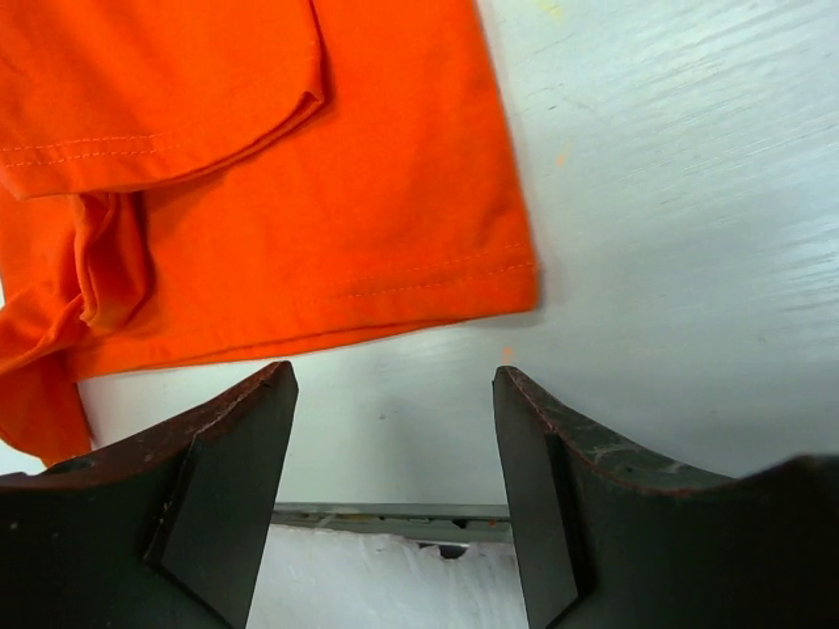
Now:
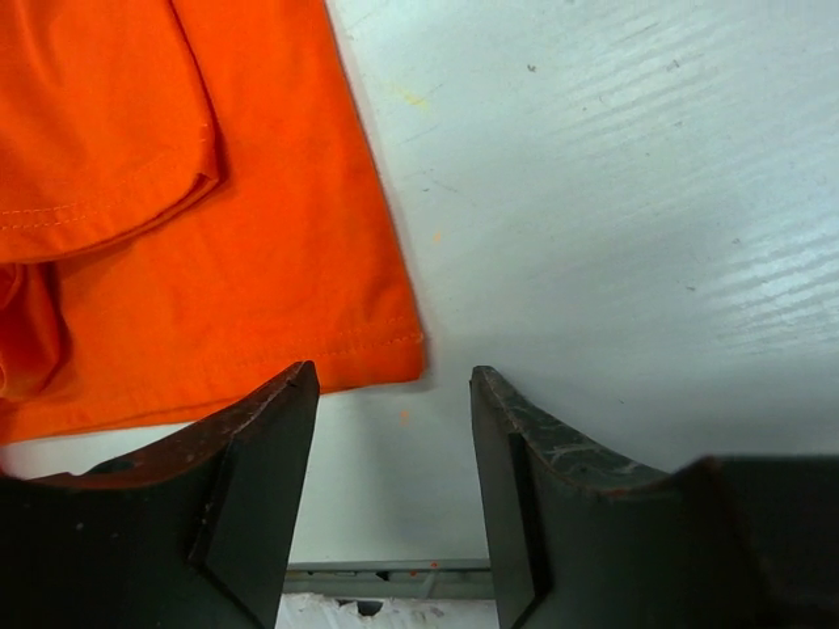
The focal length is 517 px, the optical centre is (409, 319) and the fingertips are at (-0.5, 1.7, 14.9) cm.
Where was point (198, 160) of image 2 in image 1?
[302, 81]
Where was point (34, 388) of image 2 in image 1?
[120, 322]
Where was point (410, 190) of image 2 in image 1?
[535, 108]
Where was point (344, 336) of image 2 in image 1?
[450, 266]
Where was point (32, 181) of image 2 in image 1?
[130, 108]
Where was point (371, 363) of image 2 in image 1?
[481, 294]
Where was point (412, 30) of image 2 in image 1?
out of view
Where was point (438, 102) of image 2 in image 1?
[574, 9]
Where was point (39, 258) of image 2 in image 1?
[134, 186]
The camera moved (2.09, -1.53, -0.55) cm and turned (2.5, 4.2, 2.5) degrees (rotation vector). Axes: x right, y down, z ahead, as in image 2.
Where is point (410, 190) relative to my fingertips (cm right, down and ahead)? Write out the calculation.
In image 1: (535, 108)
Lens distortion: small
Without the rotation = (535, 108) rotated by (-2.5, -4.2, -2.5) degrees = (485, 132)
Shift in x = 485 - 410 = 75 px
Pixels from centre = 485 - 409 = 76 px
Depth = (focal length × move right - pixels from centre × move ahead) / shift = (517 × 2.09 - 76 × (-0.55)) / 75 = (1080.53 - (-41.8)) / 75 = 1122.33 / 75 = 15.0 cm
Right of the camera = (x - centre x) × depth / focal length = (410 - 409) × 15.0 / 517 = 0.0 cm
Down from the camera = (y - centre y) × depth / focal length = (190 - 319) × 15.0 / 517 = -3.7 cm
From the fingertips = (right, down, depth) - fingertips = (0.0, -3.7, 15.0) - (-0.5, 1.7, 14.9) = (0.5, -5.4, 0.1) cm
Between the fingers? no
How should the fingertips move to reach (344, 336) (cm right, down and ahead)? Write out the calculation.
In image 1: (450, 266)
Lens distortion: small
Without the rotation = (450, 266) rotated by (-2.5, -4.2, -2.5) degrees = (410, 288)
Shift in x = 410 - 344 = 66 px
Pixels from centre = 410 - 409 = 1 px
Depth = (focal length × move right - pixels from centre × move ahead) / shift = (517 × 2.09 - 1 × (-0.55)) / 66 = (1080.53 - (-0.55)) / 66 = 1081.08 / 66 = 16.4 cm
Right of the camera = (x - centre x) × depth / focal length = (344 - 409) × 16.4 / 517 = -2.1 cm
Down from the camera = (y - centre y) × depth / focal length = (336 - 319) × 16.4 / 517 = 0.5 cm
From the fingertips = (right, down, depth) - fingertips = (-2.1, 0.5, 16.4) - (-0.5, 1.7, 14.9) = (-1.6, -1.2, 1.5) cm
Between the fingers? no
